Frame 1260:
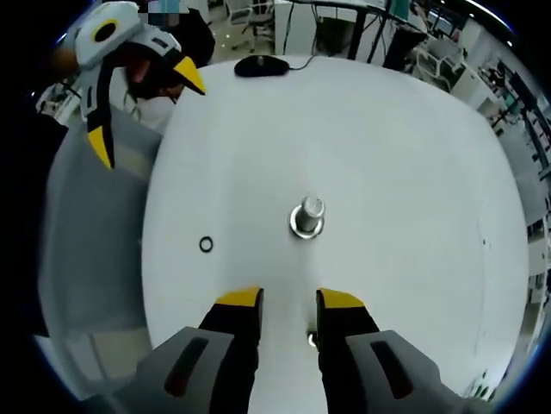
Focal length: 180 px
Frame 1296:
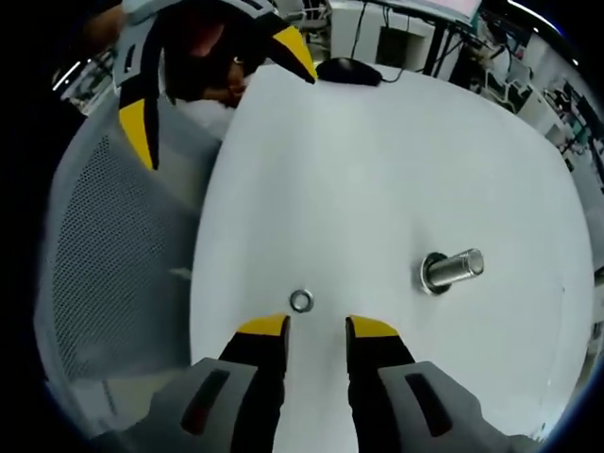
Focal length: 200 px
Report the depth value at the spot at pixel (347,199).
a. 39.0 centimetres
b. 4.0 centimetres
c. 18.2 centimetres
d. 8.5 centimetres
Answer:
c
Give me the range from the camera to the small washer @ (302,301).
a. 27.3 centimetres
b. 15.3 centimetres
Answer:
b
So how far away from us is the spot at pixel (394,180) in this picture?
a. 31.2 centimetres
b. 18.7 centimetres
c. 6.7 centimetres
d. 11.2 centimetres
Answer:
b
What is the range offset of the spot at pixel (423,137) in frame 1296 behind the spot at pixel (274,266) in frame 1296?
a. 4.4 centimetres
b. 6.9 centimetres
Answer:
a
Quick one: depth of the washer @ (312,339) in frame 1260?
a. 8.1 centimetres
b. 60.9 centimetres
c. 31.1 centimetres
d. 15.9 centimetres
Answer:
d
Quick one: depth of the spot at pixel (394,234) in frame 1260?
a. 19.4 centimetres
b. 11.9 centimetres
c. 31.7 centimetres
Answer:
a
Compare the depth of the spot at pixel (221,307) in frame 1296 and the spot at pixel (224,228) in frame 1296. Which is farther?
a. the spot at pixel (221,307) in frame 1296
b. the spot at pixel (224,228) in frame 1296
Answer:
b
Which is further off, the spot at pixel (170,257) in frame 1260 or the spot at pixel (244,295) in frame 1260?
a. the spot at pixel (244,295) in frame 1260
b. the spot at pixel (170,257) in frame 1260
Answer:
b
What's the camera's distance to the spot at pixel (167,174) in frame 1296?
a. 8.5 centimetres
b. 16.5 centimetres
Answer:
b
